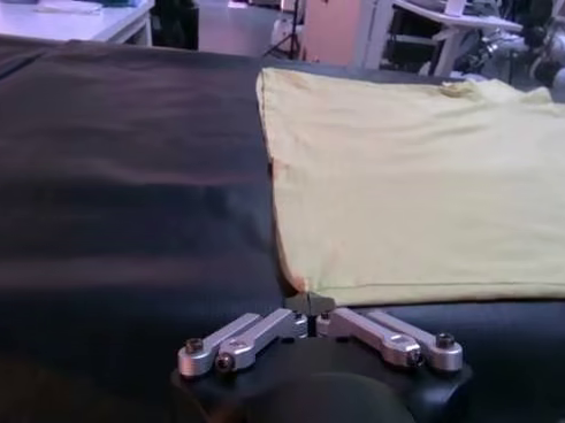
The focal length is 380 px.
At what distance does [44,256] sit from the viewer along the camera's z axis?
0.825ft

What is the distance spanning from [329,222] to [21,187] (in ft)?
0.83

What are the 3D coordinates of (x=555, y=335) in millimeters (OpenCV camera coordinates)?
(181, 82, 243)

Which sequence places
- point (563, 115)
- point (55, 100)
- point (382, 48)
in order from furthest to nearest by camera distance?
point (382, 48) > point (563, 115) > point (55, 100)

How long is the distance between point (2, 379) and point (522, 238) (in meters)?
0.38

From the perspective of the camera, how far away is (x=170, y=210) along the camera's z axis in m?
0.31

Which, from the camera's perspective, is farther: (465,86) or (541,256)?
(465,86)

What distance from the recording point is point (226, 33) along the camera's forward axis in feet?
13.60

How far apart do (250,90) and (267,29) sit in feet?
14.60

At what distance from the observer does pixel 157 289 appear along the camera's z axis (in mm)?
240

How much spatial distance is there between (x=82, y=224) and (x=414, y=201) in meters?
0.28

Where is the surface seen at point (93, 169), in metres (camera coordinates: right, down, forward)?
(-0.169, -0.038, 0.342)

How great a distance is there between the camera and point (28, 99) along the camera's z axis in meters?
0.45

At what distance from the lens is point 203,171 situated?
359 millimetres

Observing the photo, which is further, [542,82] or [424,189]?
[542,82]

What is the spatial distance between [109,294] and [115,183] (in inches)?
5.02

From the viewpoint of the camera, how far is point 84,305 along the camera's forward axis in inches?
8.88

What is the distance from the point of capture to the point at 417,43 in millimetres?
3657

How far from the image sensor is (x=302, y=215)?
0.32 m

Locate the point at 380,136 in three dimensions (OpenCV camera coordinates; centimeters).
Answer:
(12.1, -9.3, 46.1)

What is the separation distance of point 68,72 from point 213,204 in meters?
0.36

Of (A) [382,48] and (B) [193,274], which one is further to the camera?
(A) [382,48]

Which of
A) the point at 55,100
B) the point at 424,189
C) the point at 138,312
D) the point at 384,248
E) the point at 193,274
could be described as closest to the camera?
the point at 138,312
